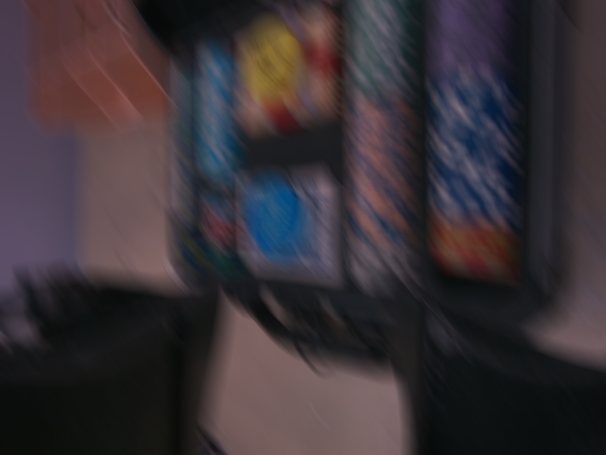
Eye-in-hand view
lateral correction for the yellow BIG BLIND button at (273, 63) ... Left
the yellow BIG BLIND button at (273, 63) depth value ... 27 cm
